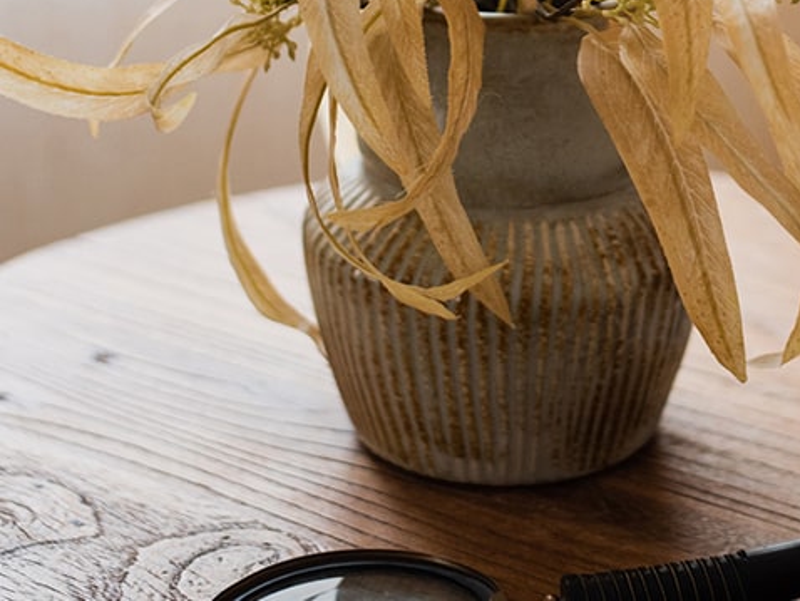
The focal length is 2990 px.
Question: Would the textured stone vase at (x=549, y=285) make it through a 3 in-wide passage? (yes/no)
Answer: no

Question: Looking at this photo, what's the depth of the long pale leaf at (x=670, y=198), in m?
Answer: 1.033

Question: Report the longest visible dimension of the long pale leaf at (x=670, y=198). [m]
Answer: 0.130

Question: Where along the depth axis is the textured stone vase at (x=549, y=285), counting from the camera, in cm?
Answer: 110.3

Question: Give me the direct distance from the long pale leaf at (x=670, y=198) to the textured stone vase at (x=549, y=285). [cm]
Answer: 9.1

